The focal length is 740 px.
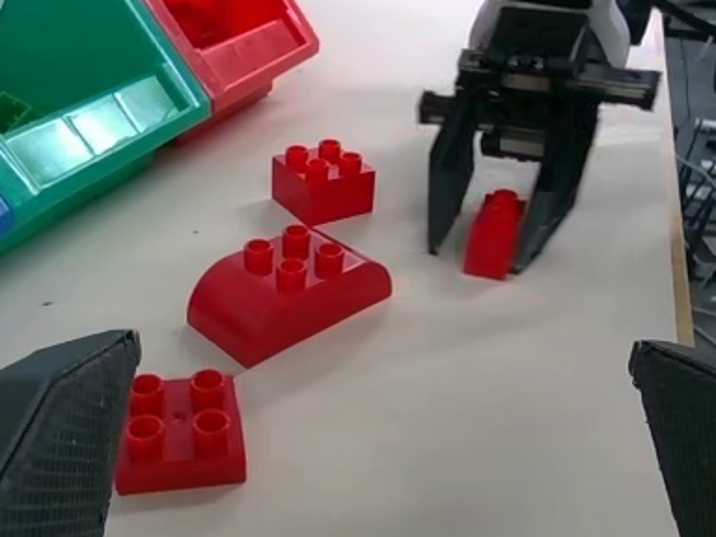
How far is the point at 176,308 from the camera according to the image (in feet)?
0.801

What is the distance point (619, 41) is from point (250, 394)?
21.0cm

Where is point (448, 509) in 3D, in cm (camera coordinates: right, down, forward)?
(2.2, 5.8, 17.4)

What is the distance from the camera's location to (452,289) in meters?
0.264

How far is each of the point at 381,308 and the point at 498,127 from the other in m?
0.104

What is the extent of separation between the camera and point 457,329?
24.2 cm

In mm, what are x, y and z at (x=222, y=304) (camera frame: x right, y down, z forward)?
(-42, 11, 226)

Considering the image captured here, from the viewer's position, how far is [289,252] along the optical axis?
0.246 m

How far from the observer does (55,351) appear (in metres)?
0.084

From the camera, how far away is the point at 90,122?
0.905ft

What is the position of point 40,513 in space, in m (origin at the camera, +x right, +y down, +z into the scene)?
(-0.030, 0.023, 0.066)

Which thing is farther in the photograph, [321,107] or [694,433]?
[321,107]

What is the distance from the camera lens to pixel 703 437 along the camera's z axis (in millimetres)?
84

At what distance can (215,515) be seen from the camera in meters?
0.169

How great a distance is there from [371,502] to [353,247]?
0.428 ft

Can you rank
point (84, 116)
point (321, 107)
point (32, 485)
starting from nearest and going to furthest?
point (32, 485)
point (84, 116)
point (321, 107)

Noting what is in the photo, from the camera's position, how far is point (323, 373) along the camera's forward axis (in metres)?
0.219

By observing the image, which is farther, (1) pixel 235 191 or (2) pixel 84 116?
(1) pixel 235 191

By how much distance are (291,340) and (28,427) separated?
162mm

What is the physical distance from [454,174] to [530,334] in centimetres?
8.1

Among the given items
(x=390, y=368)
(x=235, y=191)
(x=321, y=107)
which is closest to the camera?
(x=390, y=368)

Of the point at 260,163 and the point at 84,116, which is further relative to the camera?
the point at 260,163

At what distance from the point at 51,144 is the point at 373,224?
0.417 ft
